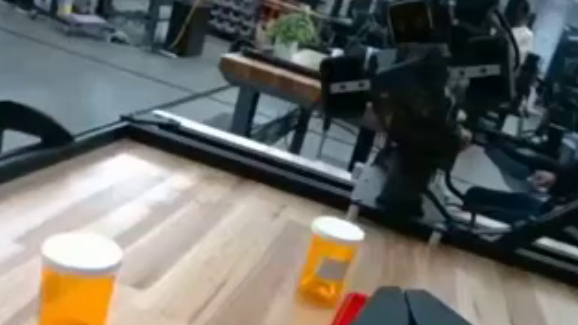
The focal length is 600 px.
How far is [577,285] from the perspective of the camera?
712 millimetres

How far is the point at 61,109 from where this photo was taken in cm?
372.1

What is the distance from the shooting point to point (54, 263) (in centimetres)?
34.8

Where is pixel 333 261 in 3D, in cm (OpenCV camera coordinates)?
(3.8, 8.3, 49.6)

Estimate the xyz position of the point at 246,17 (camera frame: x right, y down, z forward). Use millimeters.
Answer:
(-319, -1149, 4979)

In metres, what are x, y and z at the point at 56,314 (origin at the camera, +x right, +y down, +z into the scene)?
(-0.136, 0.090, 0.362)

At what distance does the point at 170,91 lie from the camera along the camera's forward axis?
4.580 metres

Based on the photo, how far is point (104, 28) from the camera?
5.334 metres

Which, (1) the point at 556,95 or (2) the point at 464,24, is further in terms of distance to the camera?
(1) the point at 556,95

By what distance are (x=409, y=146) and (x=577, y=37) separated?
4.118 metres

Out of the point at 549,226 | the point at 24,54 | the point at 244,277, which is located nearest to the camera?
the point at 244,277

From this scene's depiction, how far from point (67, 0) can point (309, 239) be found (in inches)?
201.30

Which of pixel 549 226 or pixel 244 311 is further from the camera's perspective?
pixel 549 226

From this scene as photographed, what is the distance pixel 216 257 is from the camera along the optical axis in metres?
0.545

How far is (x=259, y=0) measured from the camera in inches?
192.78

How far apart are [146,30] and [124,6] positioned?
12.55 inches

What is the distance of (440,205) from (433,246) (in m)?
0.056

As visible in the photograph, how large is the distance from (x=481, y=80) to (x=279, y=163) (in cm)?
33.5

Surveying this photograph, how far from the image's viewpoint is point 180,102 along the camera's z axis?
4.154 meters

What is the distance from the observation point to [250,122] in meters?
1.929

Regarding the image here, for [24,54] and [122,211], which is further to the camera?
[24,54]

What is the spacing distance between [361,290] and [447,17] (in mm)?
277

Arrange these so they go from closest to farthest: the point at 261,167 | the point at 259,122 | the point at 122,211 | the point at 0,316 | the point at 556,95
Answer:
the point at 0,316
the point at 122,211
the point at 261,167
the point at 556,95
the point at 259,122
